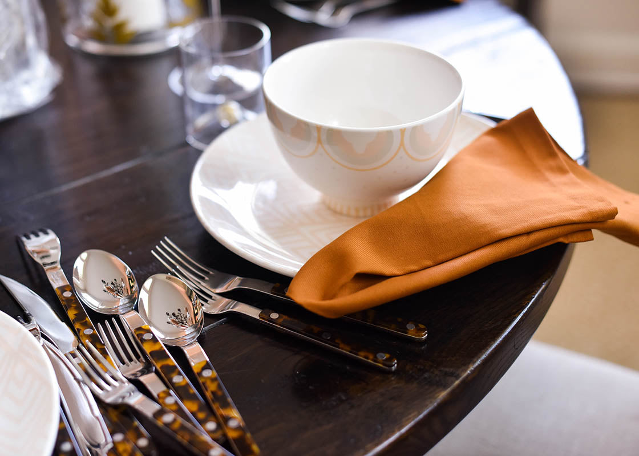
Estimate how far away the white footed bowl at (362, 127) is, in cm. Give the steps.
Edge pixels: (264, 100), (463, 100)
Physical span ≈ 18.7 cm
Span in pixels = 463 - 264 = 199 px
Focal length ≈ 600 px
Distance = focal length × physical span / span in pixels = 600 × 18.7 / 199 = 56.4 cm
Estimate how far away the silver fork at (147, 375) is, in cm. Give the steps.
Edge pixels: (113, 318), (197, 428)
Physical span ≈ 9.4 cm
Span in pixels = √((197 - 113)² + (428 - 318)²) = 138 px
Distance = focal length × physical span / span in pixels = 600 × 9.4 / 138 = 40.9 cm
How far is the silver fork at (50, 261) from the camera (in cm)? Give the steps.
Edge pixels: (35, 231), (147, 455)
Physical span ≈ 19.3 cm
Span in pixels = √((147 - 35)² + (455 - 231)²) = 250 px
Distance = focal length × physical span / span in pixels = 600 × 19.3 / 250 = 46.3 cm
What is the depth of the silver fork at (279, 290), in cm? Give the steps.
Edge pixels: (155, 247), (425, 339)
Physical span ≈ 22.5 cm
Span in pixels = √((425 - 155)² + (339 - 247)²) = 285 px
Distance = focal length × physical span / span in pixels = 600 × 22.5 / 285 = 47.4 cm
